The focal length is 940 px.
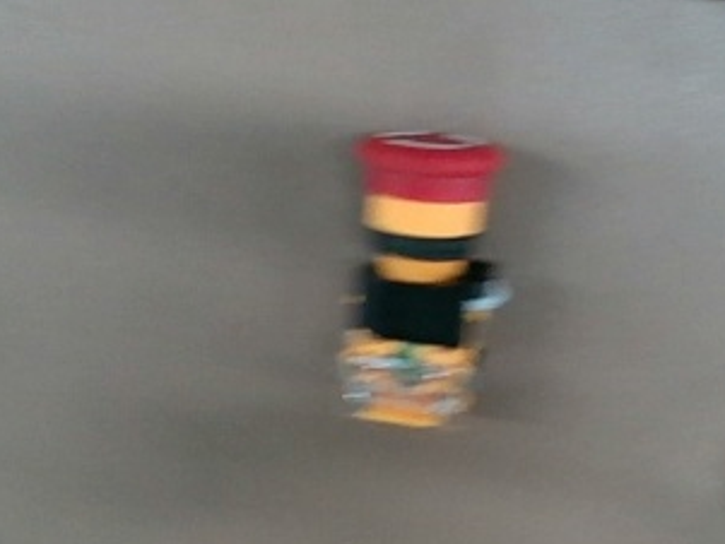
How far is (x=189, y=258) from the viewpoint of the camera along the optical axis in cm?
28.9

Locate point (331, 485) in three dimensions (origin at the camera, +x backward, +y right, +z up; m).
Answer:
(-0.291, -0.009, -0.066)

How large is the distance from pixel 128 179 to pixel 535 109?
0.125 meters

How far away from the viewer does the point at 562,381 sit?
0.887 feet

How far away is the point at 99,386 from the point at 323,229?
0.091 meters

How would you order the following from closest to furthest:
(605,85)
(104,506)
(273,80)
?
(605,85) < (273,80) < (104,506)

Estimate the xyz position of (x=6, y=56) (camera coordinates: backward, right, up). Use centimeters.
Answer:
(-29.1, -11.0, 6.7)

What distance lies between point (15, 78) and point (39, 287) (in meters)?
0.066

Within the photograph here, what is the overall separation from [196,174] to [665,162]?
0.451 ft

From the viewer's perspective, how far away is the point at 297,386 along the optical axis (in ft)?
0.945

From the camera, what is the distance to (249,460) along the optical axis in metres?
0.296

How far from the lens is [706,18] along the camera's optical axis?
245mm

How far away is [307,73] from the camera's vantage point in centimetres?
27.1

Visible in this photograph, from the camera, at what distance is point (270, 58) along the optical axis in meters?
0.273

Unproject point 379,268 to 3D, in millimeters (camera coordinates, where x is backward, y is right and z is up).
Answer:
(-254, 5, 1)

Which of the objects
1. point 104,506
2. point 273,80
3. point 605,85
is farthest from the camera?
point 104,506

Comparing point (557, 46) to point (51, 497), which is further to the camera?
point (51, 497)

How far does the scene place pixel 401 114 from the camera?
0.267m

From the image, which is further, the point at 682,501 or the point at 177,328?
the point at 177,328

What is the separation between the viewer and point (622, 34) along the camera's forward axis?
0.250m

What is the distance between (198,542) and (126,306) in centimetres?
8.0

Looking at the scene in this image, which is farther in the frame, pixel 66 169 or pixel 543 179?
pixel 66 169

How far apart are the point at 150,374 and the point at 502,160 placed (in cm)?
12.9
